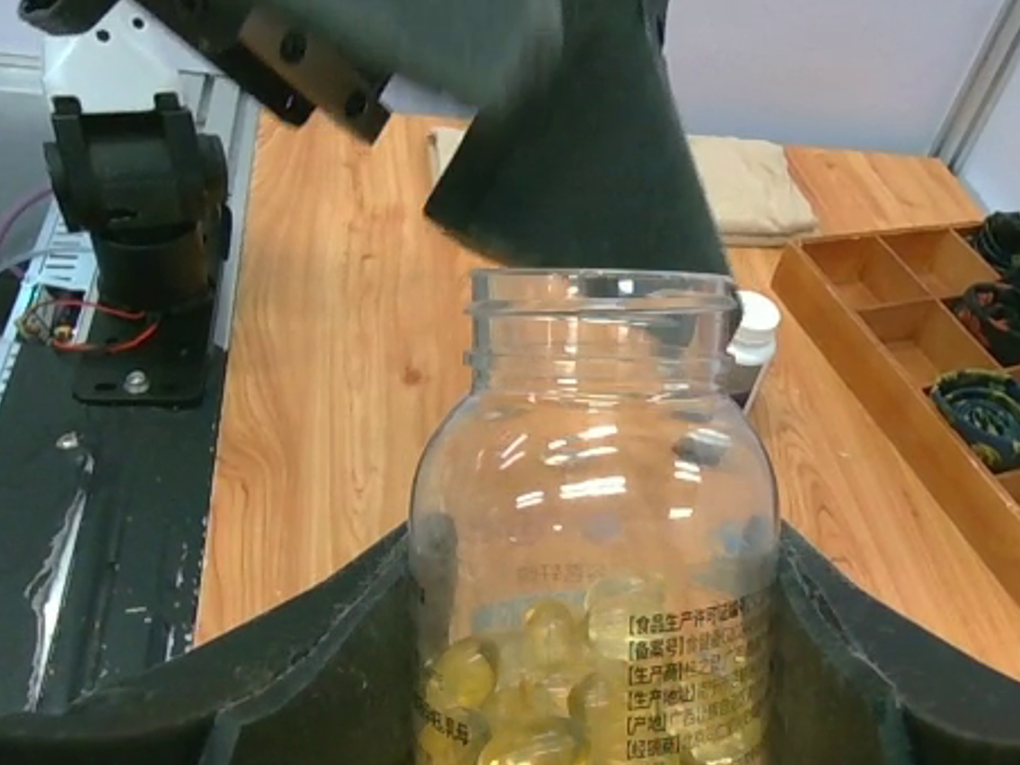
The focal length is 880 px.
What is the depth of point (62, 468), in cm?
47.7
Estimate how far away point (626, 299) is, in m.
0.101
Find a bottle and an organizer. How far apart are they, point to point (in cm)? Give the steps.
Bottle: at (594, 535), depth ≈ 9.9 cm
Organizer: at (901, 328), depth ≈ 70.6 cm
Offset in the image plane ≈ 23.6 cm
Depth offset = 70.6 - 9.9 = 60.7 cm
Straight-line distance = √(offset in the image plane² + depth offset²) = √(23.6² + 60.7²) = 65.1 cm
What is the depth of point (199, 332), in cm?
56.0
